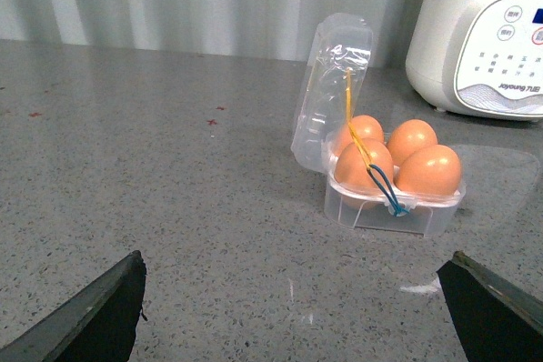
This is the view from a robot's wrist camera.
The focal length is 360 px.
1. Fingertips to the box located at (397,219), what's the distance, in centimetres?
Around 18.5 cm.
